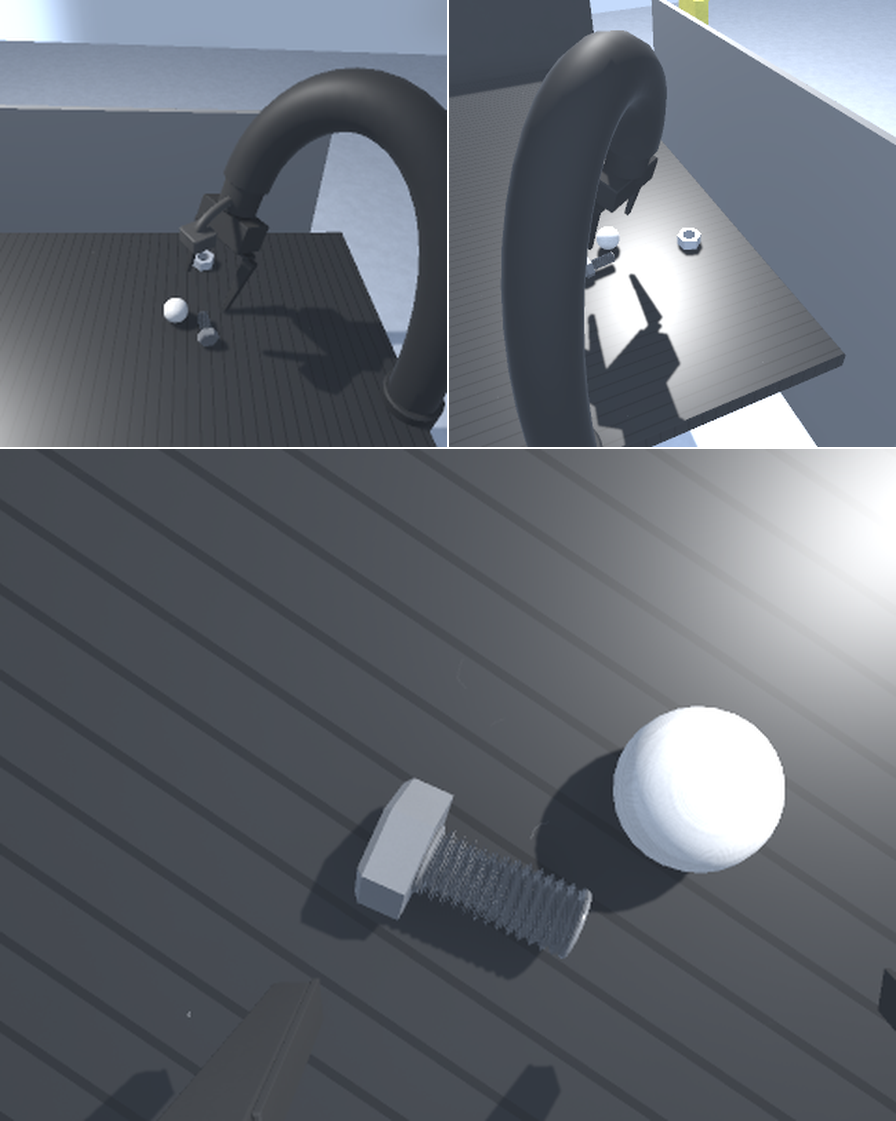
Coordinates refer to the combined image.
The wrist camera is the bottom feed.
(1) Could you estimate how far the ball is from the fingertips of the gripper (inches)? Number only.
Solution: 2.4
